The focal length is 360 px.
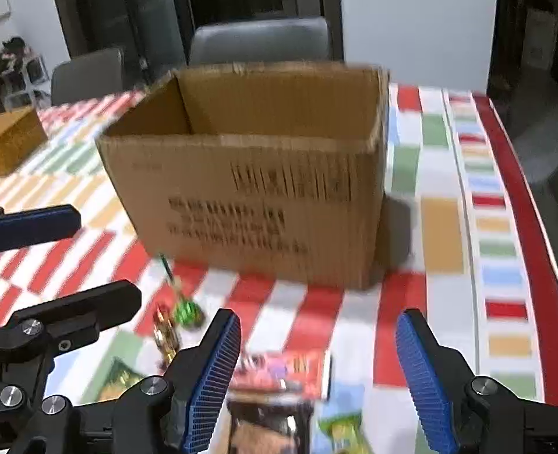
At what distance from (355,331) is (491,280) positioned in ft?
0.448

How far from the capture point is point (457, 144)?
0.447 metres

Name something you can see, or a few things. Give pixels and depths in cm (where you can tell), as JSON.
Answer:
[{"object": "pink pack", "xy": [284, 369], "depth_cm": 25.2}, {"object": "small green candy", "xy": [348, 445], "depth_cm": 20.1}, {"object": "gold box", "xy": [2, 142]}]

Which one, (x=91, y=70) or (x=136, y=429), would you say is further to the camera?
(x=91, y=70)

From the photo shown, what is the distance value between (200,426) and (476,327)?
0.841 feet

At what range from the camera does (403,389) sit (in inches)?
9.21

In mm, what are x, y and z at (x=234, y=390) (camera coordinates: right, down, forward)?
(-36, 125, 254)

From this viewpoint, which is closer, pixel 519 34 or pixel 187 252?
pixel 187 252

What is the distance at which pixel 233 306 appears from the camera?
31.4cm

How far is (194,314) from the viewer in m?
0.295

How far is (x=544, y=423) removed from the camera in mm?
58

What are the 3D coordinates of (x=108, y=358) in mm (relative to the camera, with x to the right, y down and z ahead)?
(-159, 119, 287)

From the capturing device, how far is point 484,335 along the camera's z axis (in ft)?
0.817

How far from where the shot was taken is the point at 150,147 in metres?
0.249

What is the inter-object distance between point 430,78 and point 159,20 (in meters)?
1.323

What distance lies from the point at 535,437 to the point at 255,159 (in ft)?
0.680

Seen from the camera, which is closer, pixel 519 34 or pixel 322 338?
pixel 322 338

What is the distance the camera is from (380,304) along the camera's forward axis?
0.956ft
